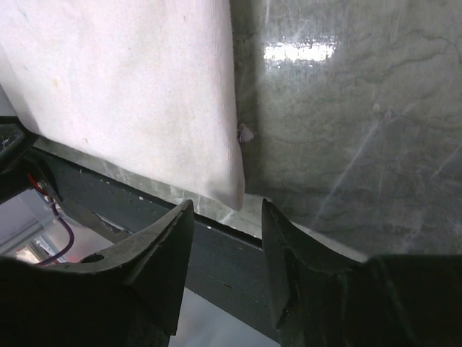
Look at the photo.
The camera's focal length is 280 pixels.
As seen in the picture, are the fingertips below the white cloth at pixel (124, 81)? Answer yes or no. Yes.
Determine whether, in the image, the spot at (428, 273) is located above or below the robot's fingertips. Below.
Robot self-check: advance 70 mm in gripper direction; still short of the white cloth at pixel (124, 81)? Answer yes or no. No.
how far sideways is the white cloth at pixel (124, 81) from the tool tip Left by 50 mm.
